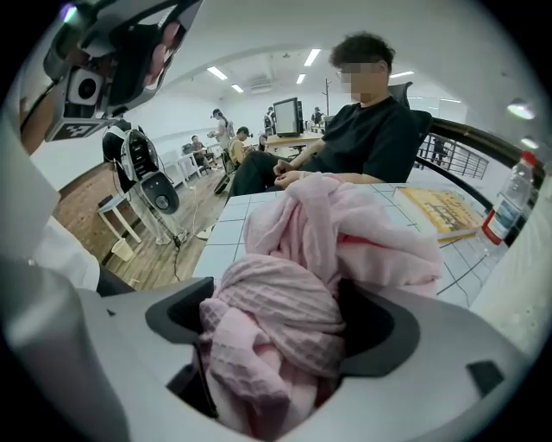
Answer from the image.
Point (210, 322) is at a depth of 5.5 centimetres.
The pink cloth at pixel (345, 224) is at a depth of 8.0 centimetres.
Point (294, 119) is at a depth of 131.3 centimetres.
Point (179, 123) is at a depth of 277.2 centimetres.
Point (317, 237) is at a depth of 8.0 centimetres.
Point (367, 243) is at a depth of 7.8 centimetres.
